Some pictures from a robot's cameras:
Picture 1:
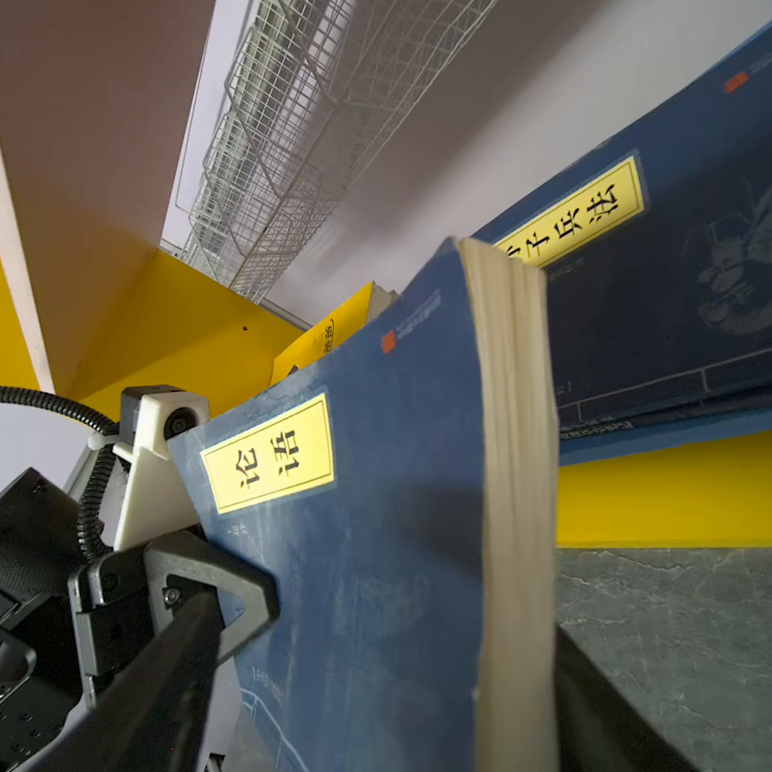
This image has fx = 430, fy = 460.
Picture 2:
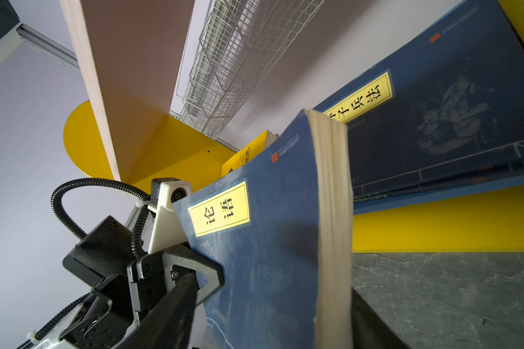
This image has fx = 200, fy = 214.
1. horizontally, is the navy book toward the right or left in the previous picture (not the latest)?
right
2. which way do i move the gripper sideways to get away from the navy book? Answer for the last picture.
left
